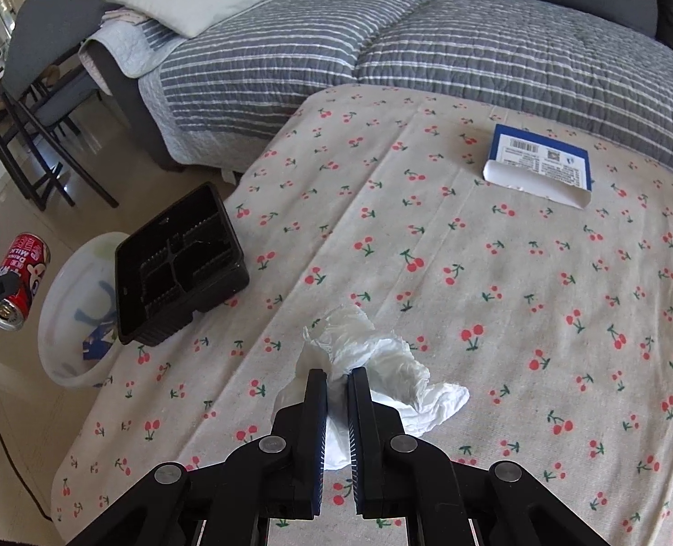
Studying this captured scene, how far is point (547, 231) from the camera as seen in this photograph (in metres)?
0.212

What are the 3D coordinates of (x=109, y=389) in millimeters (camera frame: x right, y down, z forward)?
(-187, 94, 212)

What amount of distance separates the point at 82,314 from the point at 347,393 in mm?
421

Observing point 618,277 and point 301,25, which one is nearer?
point 618,277

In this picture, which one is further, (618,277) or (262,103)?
(262,103)

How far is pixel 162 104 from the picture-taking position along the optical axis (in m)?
0.598

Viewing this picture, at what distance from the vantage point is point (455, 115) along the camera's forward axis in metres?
0.295

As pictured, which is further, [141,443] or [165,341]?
[165,341]

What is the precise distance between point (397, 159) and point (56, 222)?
1378 millimetres

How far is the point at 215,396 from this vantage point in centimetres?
19.1

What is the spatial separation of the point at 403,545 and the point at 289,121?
40.1 centimetres

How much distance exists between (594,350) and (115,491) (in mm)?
344

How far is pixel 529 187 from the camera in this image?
23.0cm

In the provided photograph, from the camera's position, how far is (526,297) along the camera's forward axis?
0.189m

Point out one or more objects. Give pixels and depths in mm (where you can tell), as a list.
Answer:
- black plastic tray (178, 263): 237 mm
- crumpled white tissue (382, 363): 124 mm
- can (19, 282)
- cherry-print tablecloth (517, 277): 198 mm

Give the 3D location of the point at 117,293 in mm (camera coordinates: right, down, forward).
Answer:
(-177, 15, 225)

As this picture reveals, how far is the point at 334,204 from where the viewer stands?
26.0cm

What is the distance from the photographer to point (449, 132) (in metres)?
0.285
